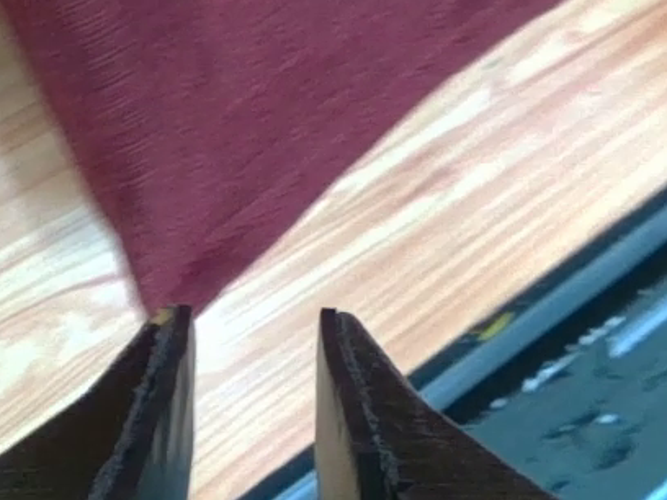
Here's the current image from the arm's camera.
The range from the camera to the spot at [232, 358] is 24 centimeters.
Judging by eye, the spot at [474, 317] is 29 centimeters from the camera.
The distance from the camera to the spot at [44, 383] comes out to 21 centimeters.
In this image, the depth of the spot at [456, 182] is roughly 26 centimeters.
Measured from the camera, the spot at [402, 167] is 24 centimeters away.
A string stretched from the spot at [334, 224] to the spot at [44, 383] would measure 7 centimeters.
The depth of the spot at [246, 252] is 22 centimeters.
In the real scene, the spot at [246, 252] and the spot at [402, 167] are separated by 4 centimeters, point to point.
